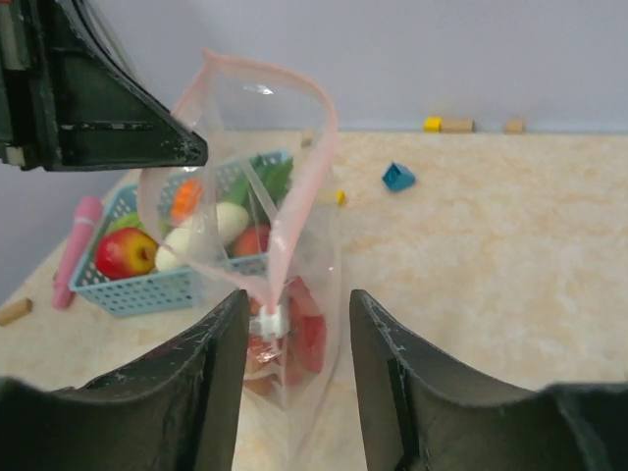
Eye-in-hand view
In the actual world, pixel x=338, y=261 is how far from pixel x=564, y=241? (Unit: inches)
10.5

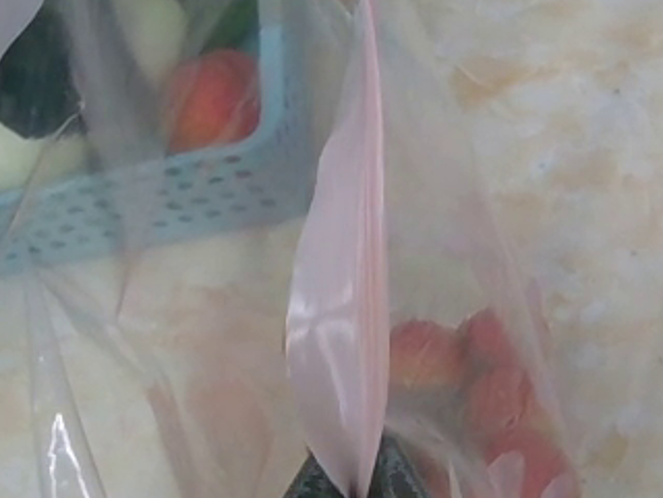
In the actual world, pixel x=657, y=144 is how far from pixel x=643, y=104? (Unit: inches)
1.0

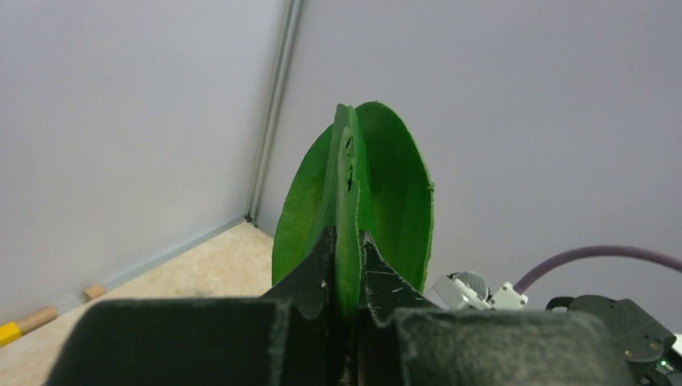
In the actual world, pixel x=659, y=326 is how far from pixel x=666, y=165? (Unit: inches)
17.2

